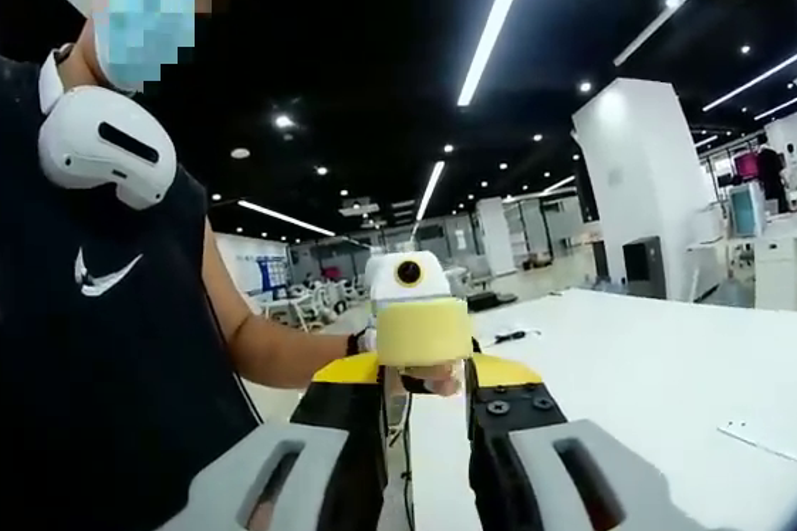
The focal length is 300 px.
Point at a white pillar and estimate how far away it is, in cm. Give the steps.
Location: (497, 243)
Opposite edges: (489, 199), (503, 275)
Size in pixels = √((503 - 489)² + (275 - 199)²) = 77 px
Physical size ≈ 139.9 cm
Depth = focal length · physical size / size in pixels = 300 · 139.9 / 77 = 545.1 cm
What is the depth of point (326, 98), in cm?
259.9
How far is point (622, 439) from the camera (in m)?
0.39
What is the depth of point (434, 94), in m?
2.85
